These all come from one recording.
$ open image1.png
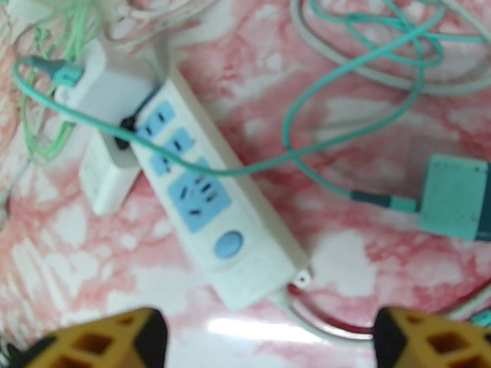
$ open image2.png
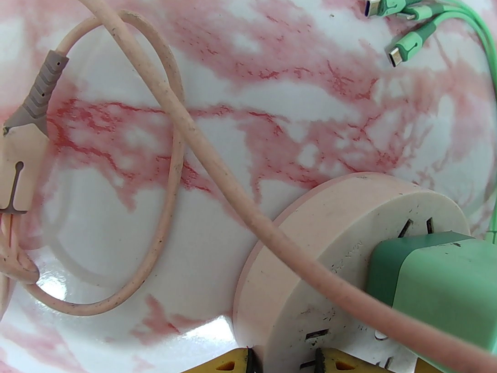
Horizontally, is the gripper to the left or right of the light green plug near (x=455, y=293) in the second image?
left
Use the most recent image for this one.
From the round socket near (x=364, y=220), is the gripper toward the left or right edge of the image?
left
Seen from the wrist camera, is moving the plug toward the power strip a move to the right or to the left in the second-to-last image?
left
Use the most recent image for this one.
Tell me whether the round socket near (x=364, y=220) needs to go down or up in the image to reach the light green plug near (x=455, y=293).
down
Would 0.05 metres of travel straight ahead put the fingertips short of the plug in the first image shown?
Yes
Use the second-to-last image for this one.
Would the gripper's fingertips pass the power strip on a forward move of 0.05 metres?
No
